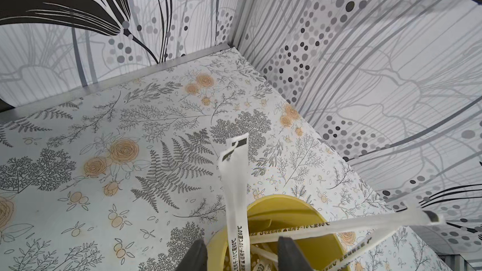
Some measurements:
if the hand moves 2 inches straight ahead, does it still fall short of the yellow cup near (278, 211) yep
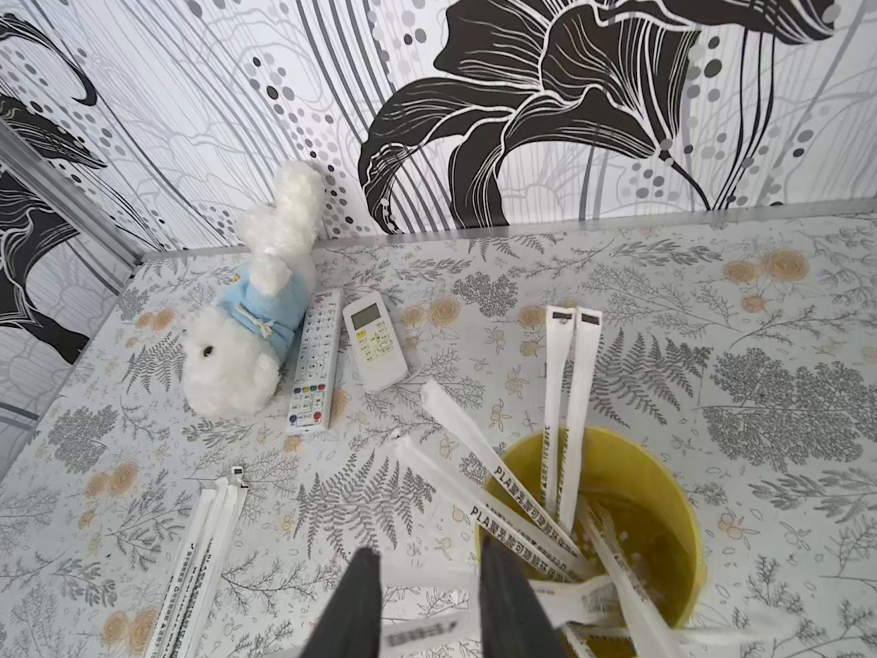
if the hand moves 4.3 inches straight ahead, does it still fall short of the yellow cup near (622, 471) yep
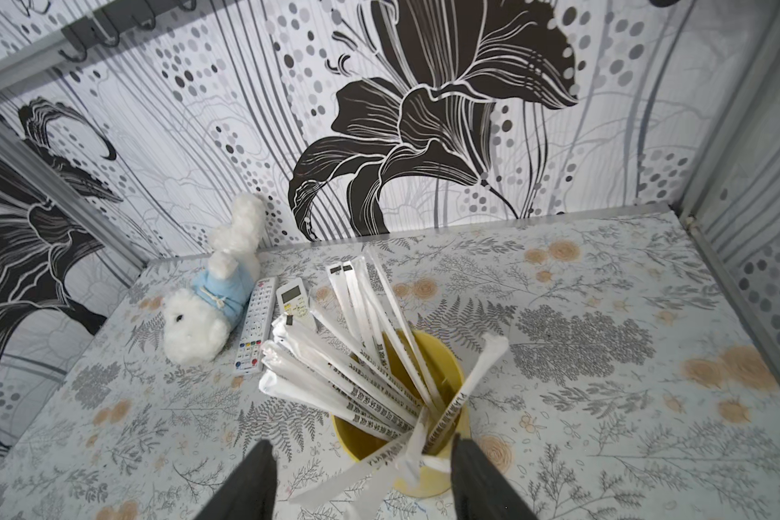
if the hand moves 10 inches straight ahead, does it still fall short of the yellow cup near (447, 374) nope
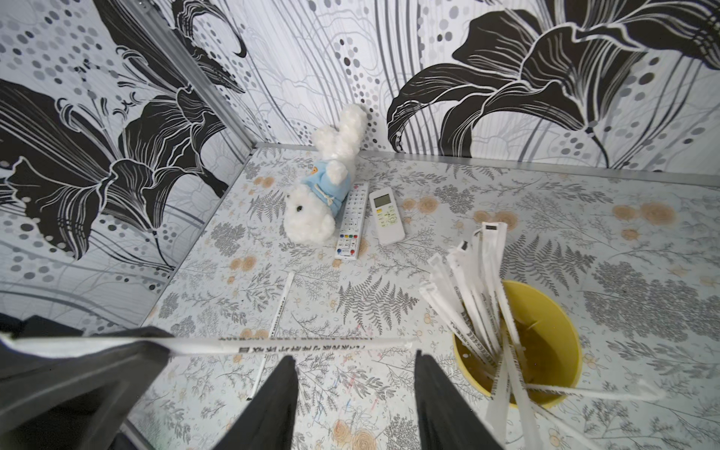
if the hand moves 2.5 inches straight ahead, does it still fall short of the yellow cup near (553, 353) yep
